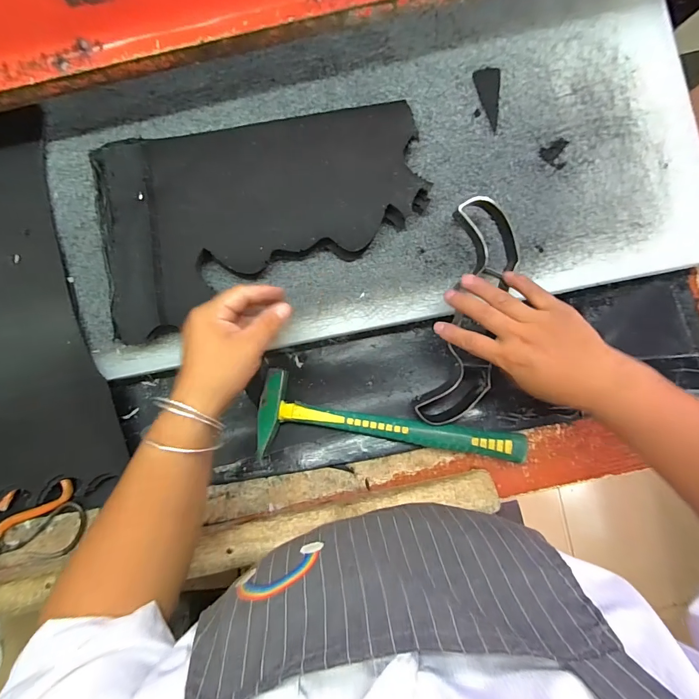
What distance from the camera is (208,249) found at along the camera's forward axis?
0.420 m

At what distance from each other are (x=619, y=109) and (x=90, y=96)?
60.9 centimetres

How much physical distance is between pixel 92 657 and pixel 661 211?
643 millimetres

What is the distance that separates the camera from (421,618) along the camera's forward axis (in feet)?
0.673

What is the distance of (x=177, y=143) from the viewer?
1.401 feet

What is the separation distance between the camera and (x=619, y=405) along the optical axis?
1.061ft

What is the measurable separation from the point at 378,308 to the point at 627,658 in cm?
33.7

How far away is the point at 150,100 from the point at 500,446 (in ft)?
1.862

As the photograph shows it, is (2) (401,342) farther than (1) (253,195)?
Yes

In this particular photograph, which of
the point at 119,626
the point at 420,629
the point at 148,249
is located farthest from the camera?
the point at 148,249

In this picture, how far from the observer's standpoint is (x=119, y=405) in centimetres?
47.6

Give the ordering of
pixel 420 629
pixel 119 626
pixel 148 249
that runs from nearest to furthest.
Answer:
pixel 420 629
pixel 119 626
pixel 148 249

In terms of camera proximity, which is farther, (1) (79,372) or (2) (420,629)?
(1) (79,372)

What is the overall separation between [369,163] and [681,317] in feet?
1.316

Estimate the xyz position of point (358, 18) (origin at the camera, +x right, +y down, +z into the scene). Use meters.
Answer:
(0.009, -0.321, 0.373)

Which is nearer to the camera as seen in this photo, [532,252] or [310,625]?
[310,625]

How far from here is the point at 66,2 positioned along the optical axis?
32.8 centimetres

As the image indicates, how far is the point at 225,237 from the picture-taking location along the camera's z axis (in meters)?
0.426

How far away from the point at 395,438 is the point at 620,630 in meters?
0.251

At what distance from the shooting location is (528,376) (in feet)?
1.160

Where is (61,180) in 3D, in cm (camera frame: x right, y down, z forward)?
(-34.4, -20.2, 46.0)

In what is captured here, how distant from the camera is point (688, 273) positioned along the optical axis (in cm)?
45.7

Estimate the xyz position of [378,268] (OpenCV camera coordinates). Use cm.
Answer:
(3.4, -9.2, 44.2)
